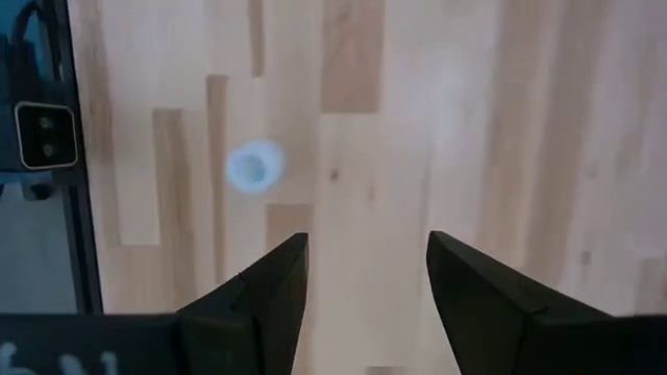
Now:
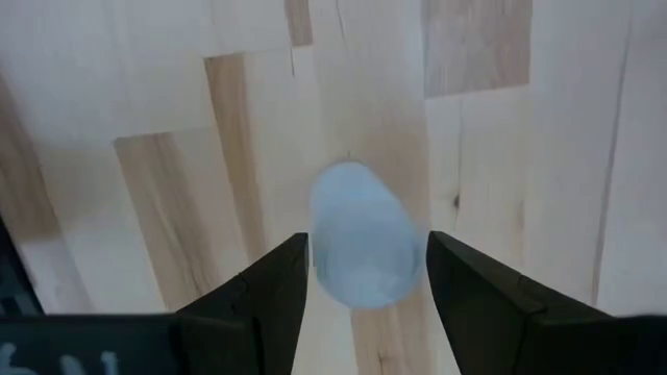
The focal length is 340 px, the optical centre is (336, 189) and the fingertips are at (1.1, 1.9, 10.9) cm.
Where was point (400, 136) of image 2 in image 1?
[305, 132]
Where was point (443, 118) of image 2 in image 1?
[330, 127]
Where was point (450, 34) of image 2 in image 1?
[336, 81]
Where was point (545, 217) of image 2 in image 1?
[387, 195]
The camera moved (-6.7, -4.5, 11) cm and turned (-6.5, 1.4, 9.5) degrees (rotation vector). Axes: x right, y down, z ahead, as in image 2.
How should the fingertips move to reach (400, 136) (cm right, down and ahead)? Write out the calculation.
In image 1: (305, 132)
Lens distortion: small
Without the rotation = (305, 132) rotated by (6.5, -1.4, -9.5) degrees = (283, 98)
Disparity in x = 283 − 400 = -117 px
Pixels from centre = 283 − 336 = -53 px
Depth = (focal length × move right − pixels from centre × move ahead) / disparity = (340 × (-6.7) − (-53) × 11) / (-117) = (-2278 − (-583)) / (-117) = -1695 / (-117) = 14.5 cm
Right of the camera = (x − centre x) × depth / focal length = (400 − 336) × 14.5 / 340 = 2.7 cm
Down from the camera = (y − centre y) × depth / focal length = (136 − 189) × 14.5 / 340 = -2.3 cm
From the fingertips = (right, down, depth) − fingertips = (2.7, -2.3, 14.5) − (1.1, 1.9, 10.9) = (1.6, -4.2, 3.6) cm
Between the fingers? no
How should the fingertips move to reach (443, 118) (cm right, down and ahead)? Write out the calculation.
In image 1: (330, 127)
Lens distortion: small
Without the rotation = (330, 127) rotated by (6.5, -1.4, -9.5) degrees = (308, 89)
Disparity in x = 308 − 443 = -135 px
Pixels from centre = 308 − 336 = -28 px
Depth = (focal length × move right − pixels from centre × move ahead) / disparity = (340 × (-6.7) − (-28) × 11) / (-135) = (-2278 − (-308)) / (-135) = -1970 / (-135) = 14.6 cm
Right of the camera = (x − centre x) × depth / focal length = (443 − 336) × 14.6 / 340 = 4.6 cm
Down from the camera = (y − centre y) × depth / focal length = (118 − 189) × 14.6 / 340 = -3.0 cm
From the fingertips = (right, down, depth) − fingertips = (4.6, -3.0, 14.6) − (1.1, 1.9, 10.9) = (3.5, -4.9, 3.7) cm
Between the fingers? no
